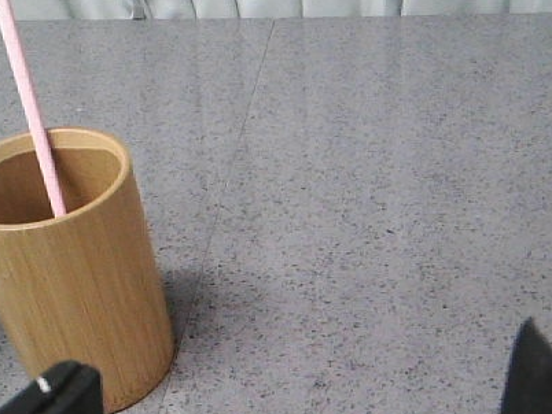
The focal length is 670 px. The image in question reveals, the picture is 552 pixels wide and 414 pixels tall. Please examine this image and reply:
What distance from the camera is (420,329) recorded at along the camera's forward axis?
39.0cm

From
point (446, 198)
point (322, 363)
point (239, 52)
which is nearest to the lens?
point (322, 363)

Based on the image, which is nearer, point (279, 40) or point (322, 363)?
point (322, 363)

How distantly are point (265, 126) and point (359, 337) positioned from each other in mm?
245

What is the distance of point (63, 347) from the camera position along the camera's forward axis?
12.78 inches

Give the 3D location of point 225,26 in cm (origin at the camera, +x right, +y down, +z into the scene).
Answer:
(-5.5, -19.7, 74.6)

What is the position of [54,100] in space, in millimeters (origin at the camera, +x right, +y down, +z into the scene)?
(-207, -99, 638)

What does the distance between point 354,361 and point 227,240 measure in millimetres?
134

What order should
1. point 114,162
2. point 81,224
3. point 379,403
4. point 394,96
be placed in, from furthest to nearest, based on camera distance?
point 394,96 → point 379,403 → point 114,162 → point 81,224

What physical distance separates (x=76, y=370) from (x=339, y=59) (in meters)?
0.59

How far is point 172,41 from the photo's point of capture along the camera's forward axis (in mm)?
723

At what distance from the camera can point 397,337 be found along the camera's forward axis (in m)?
0.39

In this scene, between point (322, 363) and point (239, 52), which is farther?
point (239, 52)

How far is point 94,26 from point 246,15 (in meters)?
0.17

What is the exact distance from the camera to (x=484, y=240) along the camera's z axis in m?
0.45

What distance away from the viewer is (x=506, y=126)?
552 millimetres

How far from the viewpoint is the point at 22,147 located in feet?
1.11

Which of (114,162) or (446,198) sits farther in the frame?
(446,198)

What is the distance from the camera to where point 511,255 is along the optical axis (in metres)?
0.43

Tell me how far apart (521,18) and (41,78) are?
0.49 meters

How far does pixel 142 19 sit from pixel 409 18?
0.980ft

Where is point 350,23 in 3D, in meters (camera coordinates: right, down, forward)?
(0.080, -0.196, 0.728)

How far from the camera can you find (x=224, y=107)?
1.992 ft
